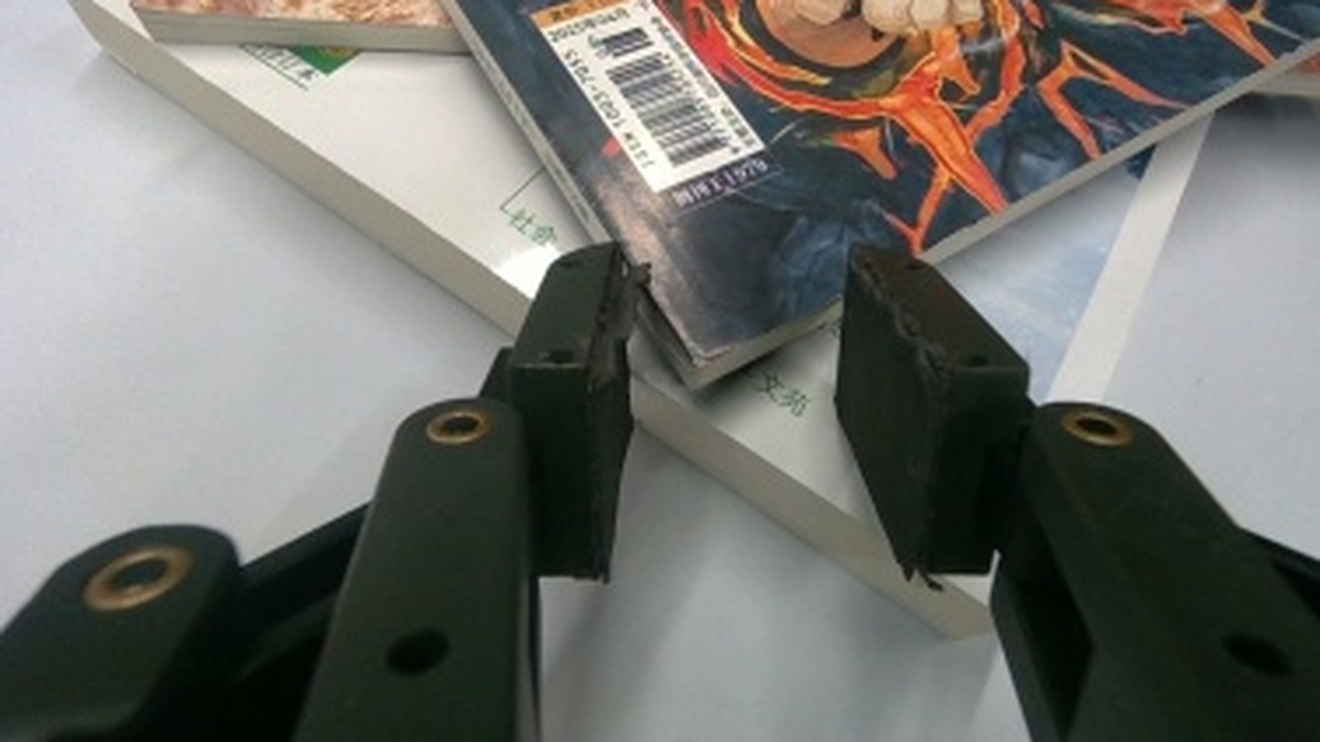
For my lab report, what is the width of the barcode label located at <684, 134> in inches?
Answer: ~0.6 in
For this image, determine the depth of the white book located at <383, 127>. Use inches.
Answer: ~4.9 in
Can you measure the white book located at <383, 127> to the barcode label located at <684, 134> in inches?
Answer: ~2.1 in
